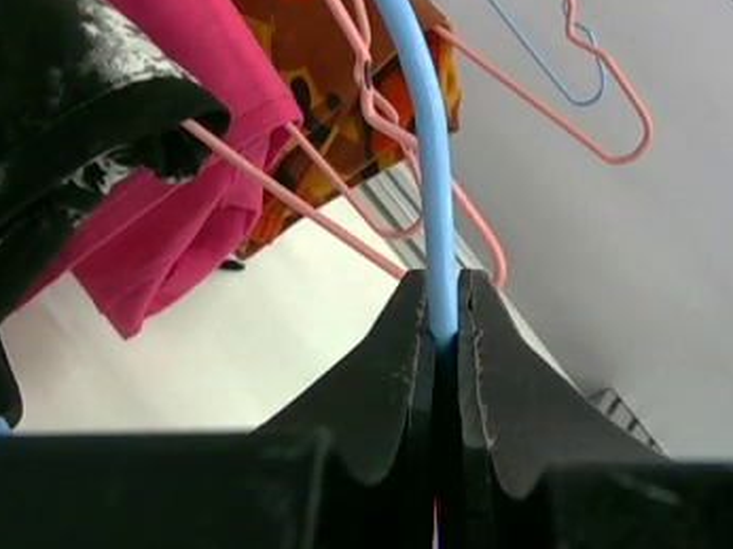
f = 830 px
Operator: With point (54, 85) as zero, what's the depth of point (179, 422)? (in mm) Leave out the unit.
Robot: 282
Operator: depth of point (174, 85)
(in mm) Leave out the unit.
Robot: 320
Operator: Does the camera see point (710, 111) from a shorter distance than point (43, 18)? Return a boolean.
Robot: false
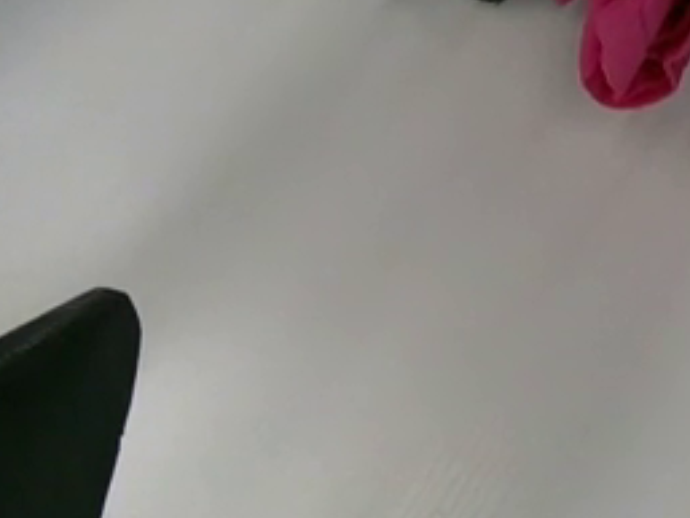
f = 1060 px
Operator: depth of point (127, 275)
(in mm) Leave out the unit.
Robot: 576
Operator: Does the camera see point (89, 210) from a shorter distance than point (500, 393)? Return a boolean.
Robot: false
